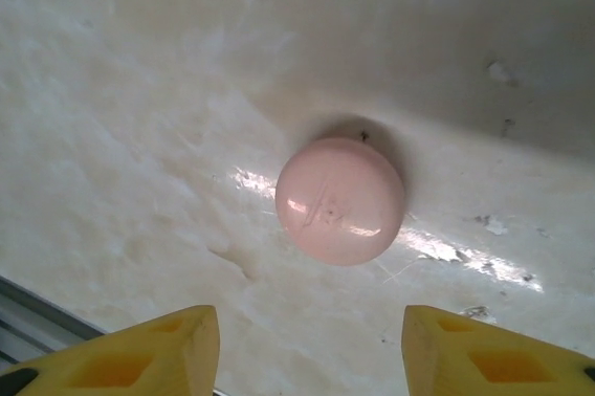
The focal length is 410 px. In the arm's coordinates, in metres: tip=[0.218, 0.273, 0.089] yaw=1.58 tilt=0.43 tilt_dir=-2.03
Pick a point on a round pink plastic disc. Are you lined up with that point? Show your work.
Round pink plastic disc: pixel (339, 200)
Spot straight below the gripper: (372, 229)
Offset right in the image ~ -0.012 m
Offset up in the image ~ 0.010 m
Image right, in the arm's axes = (cos(yaw), sin(yaw)) = (cos(1.58), sin(1.58)) = (-0.009, 1.000)
Image up, in the arm's axes = (-sin(yaw), cos(yaw)) = (-1.000, -0.009)
Move = offset right * image right + offset up * image up = -0.012 * (-0.009, 1.000) + 0.010 * (-1.000, -0.009) = (-0.010, -0.012) m
Goal = tip + move = (0.218, 0.273) + (-0.010, -0.012) = (0.208, 0.261) m
Distance to move = sqrt((-0.010)**2 + (-0.012)**2) = 0.016 m
Lined up (within 0.02 m)? 0.016 < 0.02, so yes
